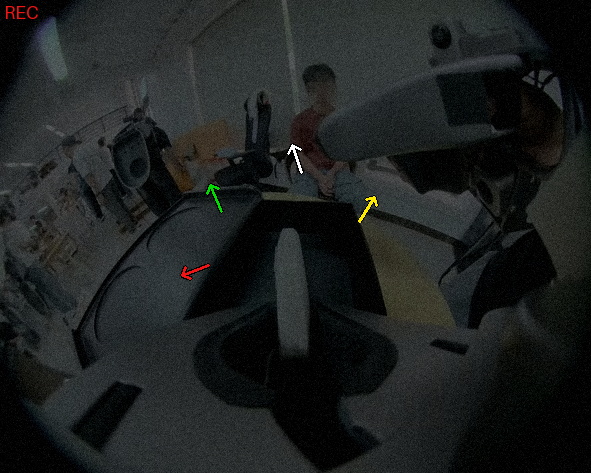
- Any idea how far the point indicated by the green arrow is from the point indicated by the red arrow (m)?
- 2.21 m.
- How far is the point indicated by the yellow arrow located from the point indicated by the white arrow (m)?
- 0.92 m.
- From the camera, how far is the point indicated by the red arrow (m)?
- 0.09 m.
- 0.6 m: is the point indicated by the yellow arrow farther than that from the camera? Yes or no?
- Yes.
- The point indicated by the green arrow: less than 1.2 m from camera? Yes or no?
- No.
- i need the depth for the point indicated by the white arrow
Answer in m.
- 0.96 m.
